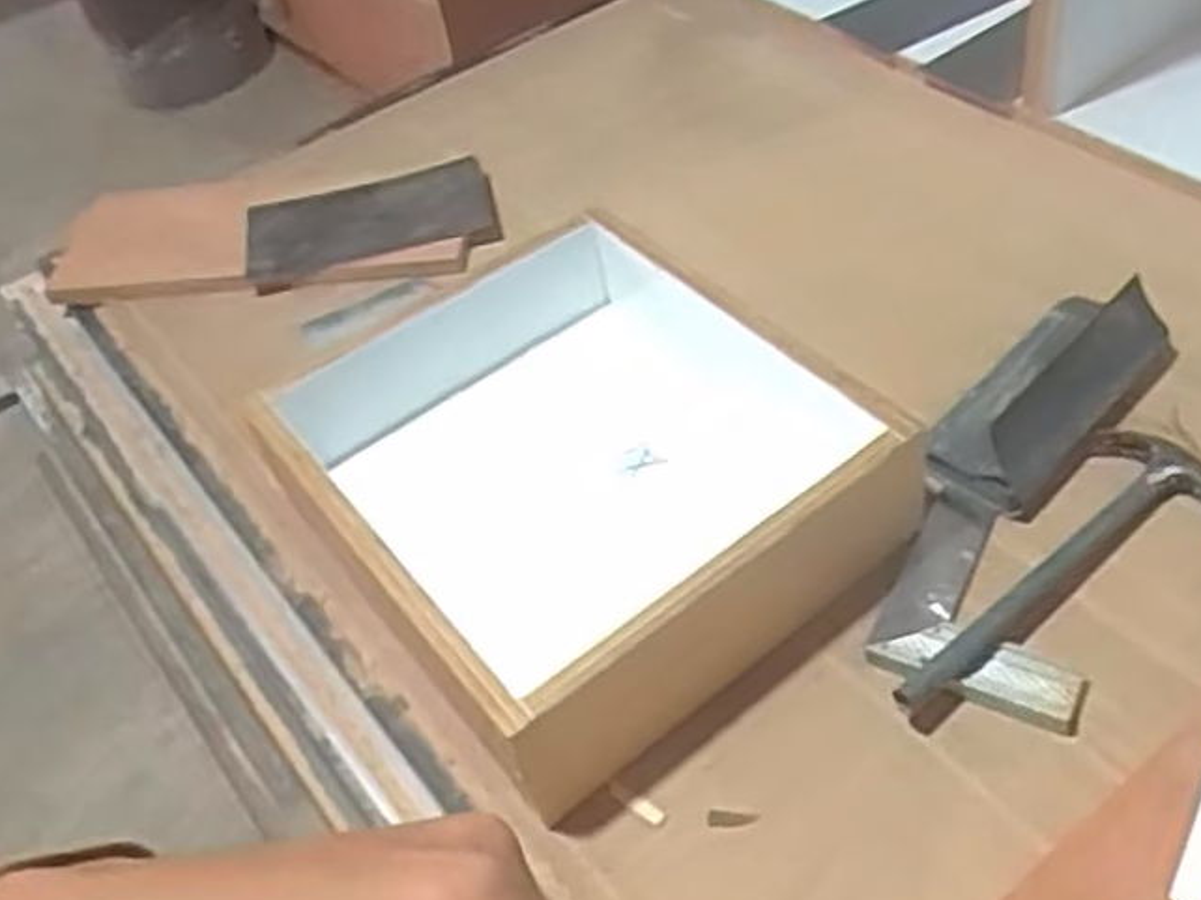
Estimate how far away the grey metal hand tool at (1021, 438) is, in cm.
93.6
